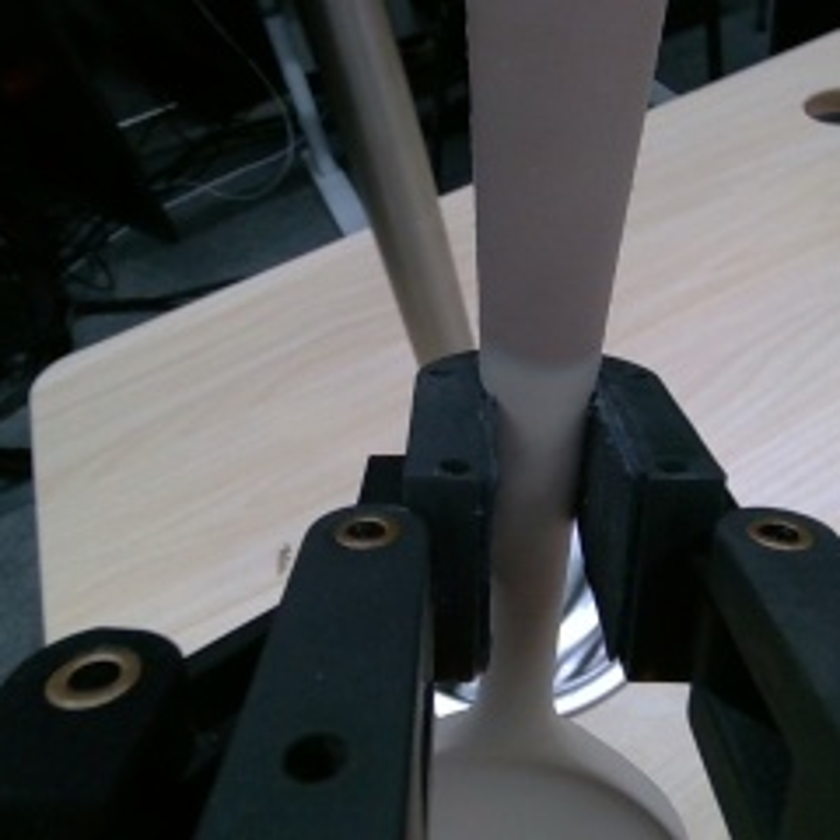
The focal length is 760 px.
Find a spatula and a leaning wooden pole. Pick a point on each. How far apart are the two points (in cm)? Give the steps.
Spatula: at (547, 211), depth ≈ 7.7 cm
Leaning wooden pole: at (397, 180), depth ≈ 18.8 cm
Difference in the image plane ≈ 4.7 cm
Depth difference = 18.8 − 7.7 = 11.1 cm
Straight-line distance = √(difference in the image plane² + depth difference²) = √(4.7² + 11.1²) = 12.1 cm
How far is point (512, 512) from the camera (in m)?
0.102
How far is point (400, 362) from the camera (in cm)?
42.2
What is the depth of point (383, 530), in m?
0.076
